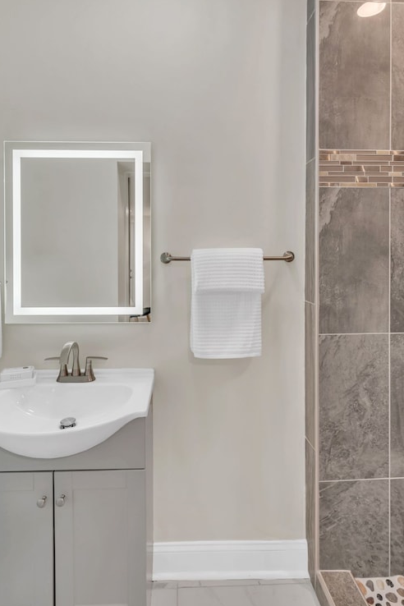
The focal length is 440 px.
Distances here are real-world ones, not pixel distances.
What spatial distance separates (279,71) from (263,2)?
0.28 metres

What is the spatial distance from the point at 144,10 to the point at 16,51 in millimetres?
533

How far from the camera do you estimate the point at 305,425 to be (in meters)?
1.88

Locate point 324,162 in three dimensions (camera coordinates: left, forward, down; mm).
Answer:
(-461, 1648, -530)

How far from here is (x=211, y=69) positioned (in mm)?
1699

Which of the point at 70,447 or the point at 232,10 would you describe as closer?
the point at 70,447

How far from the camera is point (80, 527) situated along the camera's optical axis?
1.42 metres

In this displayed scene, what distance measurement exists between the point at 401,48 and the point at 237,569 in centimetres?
214

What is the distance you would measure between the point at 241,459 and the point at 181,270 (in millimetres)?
808

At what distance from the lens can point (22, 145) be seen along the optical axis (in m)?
1.65

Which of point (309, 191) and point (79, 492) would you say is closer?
point (79, 492)

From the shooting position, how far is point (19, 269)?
1714mm

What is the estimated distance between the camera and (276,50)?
1709 mm

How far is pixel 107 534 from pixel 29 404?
1.74 ft

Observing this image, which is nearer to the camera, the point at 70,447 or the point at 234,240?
the point at 70,447

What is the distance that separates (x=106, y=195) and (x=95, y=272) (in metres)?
0.31

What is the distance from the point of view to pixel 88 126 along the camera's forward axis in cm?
169

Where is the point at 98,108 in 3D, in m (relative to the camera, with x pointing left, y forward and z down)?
(0.41, 1.68, -0.78)

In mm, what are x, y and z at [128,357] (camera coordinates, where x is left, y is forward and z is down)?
(299, 1793, 217)

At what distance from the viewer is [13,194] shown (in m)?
1.68

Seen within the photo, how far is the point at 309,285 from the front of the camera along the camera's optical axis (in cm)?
176
